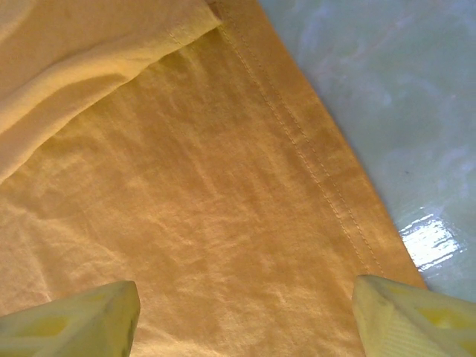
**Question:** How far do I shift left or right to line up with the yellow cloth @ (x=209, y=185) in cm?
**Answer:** 1.9 cm left

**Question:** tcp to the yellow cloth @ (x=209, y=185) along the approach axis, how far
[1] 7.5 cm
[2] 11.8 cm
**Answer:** 1

